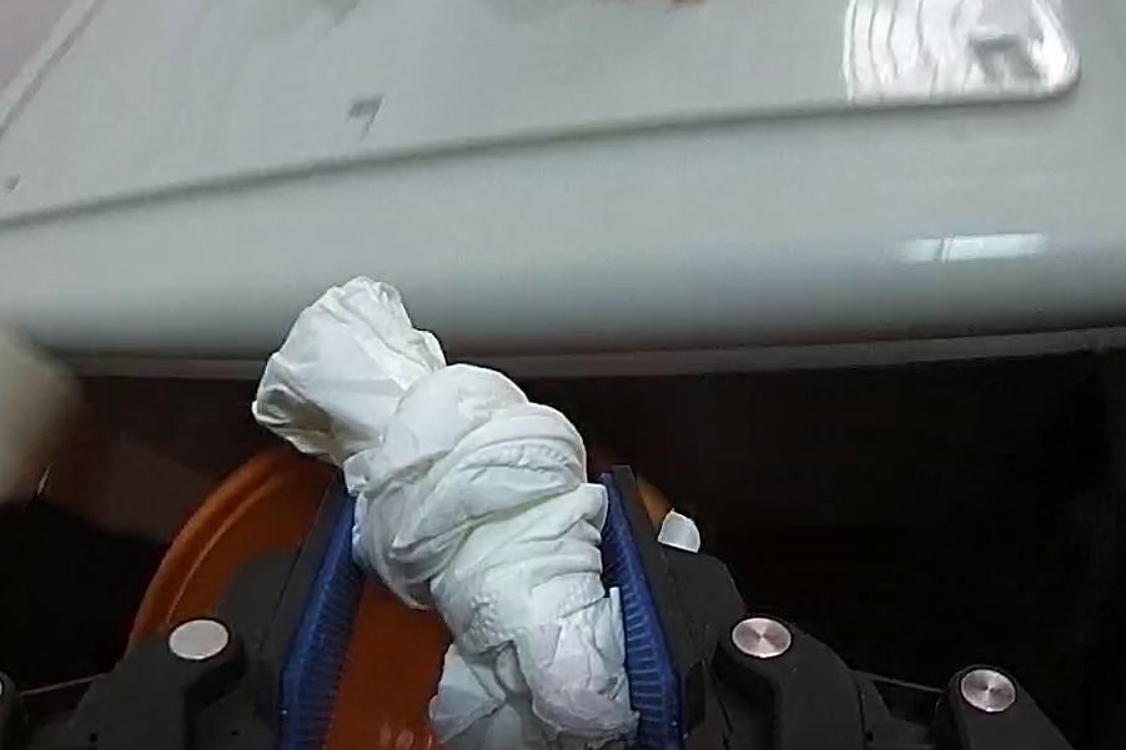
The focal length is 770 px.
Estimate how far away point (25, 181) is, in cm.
35.3
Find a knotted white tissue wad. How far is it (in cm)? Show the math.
Position in the image: (479, 512)
Endpoints: (394, 592), (588, 482)
Apparent size = sqrt((588 - 394)^2 + (592 - 482)^2) = 223 px
True size ≈ 3.1 cm
Distance = focal length * true size / apparent size = 770 * 3.1 / 223 = 10.7 cm
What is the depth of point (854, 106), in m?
0.204
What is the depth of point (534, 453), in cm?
10.1
